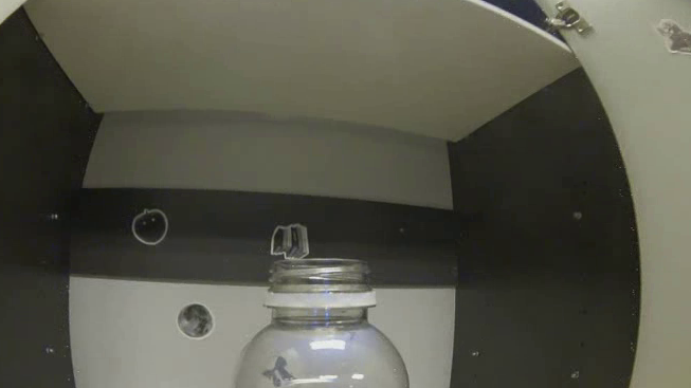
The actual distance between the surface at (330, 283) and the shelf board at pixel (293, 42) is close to two hundred sixty-four millimetres.
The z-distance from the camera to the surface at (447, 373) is three hundred sixty-eight millimetres.
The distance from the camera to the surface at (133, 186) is three hundred thirty millimetres.
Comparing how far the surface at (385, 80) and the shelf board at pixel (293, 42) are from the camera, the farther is the surface at (385, 80).
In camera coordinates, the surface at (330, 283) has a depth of ninety-eight millimetres.
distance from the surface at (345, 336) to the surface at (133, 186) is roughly three hundred forty-one millimetres
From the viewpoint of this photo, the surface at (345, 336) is ninety-four millimetres away.
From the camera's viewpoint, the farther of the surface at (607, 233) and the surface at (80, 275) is the surface at (80, 275).
